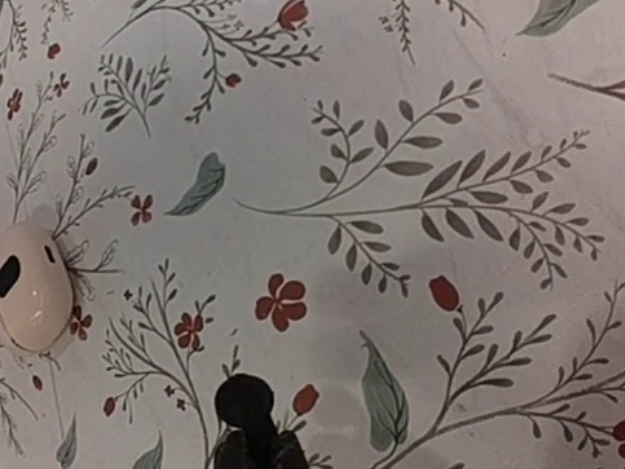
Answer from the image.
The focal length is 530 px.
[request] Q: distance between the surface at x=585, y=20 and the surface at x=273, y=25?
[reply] Approximately 4.0 inches
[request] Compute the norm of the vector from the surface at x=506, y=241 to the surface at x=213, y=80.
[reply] Approximately 4.4 inches
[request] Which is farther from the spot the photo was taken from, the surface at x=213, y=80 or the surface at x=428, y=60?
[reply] The surface at x=213, y=80
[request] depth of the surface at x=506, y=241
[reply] Approximately 4.9 inches
